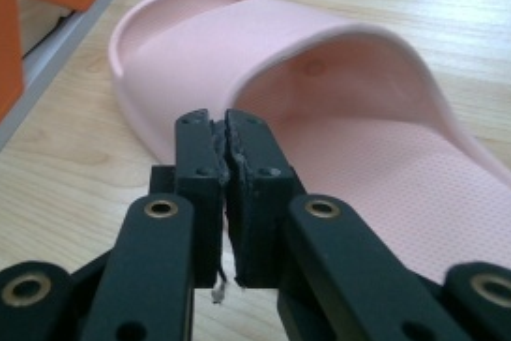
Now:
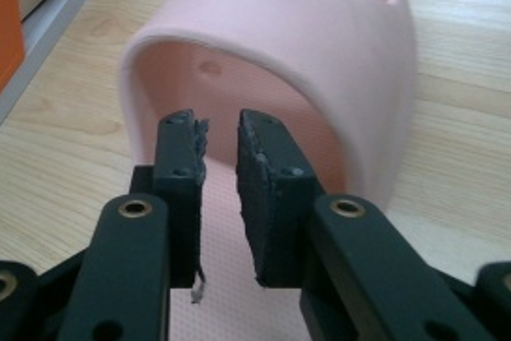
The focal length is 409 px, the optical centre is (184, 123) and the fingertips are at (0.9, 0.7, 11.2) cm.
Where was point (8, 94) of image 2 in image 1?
[7, 124]
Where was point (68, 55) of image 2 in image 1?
[64, 89]
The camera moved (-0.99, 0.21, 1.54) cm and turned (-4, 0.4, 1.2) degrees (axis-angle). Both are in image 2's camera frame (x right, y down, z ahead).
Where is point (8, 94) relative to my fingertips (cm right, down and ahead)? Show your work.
Match in image 1: (7, 124)
Lens distortion: small
With the camera's turn undone = (7, 124) rotated by (4, -0.4, -1.2) degrees = (3, 99)
Disparity in x = 3 - 8 = -5 px, too small to triangulate
Depth ~ 23.1 cm
Right of the camera = (x - centre x) * depth / focal length = (8 - 184) * 23.1 / 409 = -9.9 cm
Down from the camera = (y - centre y) * depth / focal length = (94 - 123) * 23.1 / 409 = -1.6 cm
From the fingertips = (right, down, depth) - fingertips = (-9.9, -1.6, 23.1) - (0.9, 0.7, 11.2) = (-10.8, -2.3, 11.9) cm
Would closing now pinch that exact spot? no
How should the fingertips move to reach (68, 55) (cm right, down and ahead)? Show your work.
Match in image 1: (64, 89)
Lens distortion: small
With the camera's turn undone = (64, 89) rotated by (4, -0.4, -1.2) degrees = (59, 63)
Disparity in x = 59 - 68 = -9 px, too small to triangulate
Depth ~ 24.6 cm
Right of the camera = (x - centre x) * depth / focal length = (68 - 184) * 24.6 / 409 = -7.0 cm
Down from the camera = (y - centre y) * depth / focal length = (55 - 123) * 24.6 / 409 = -4.1 cm
From the fingertips = (right, down, depth) - fingertips = (-7.0, -4.1, 24.6) - (0.9, 0.7, 11.2) = (-7.9, -4.8, 13.4) cm
Would closing now pinch that exact spot? no
